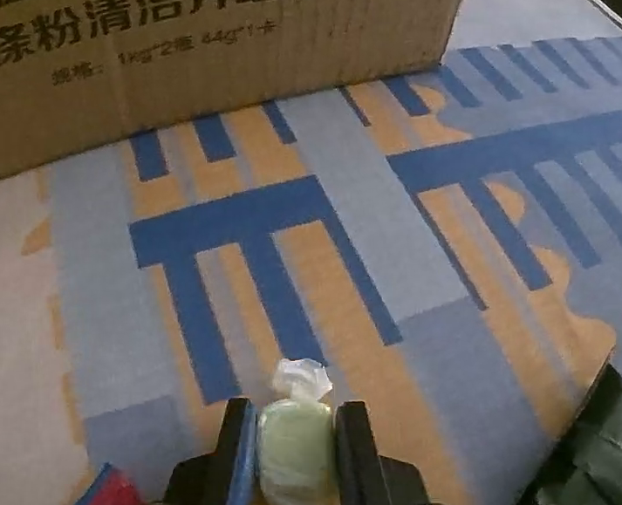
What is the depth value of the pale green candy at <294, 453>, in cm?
10.9 centimetres.
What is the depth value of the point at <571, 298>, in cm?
15.0 centimetres.
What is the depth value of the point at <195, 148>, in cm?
17.6 centimetres.
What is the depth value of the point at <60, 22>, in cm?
12.7 centimetres.
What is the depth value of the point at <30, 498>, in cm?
10.8 centimetres.
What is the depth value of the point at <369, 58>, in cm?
18.8 centimetres.
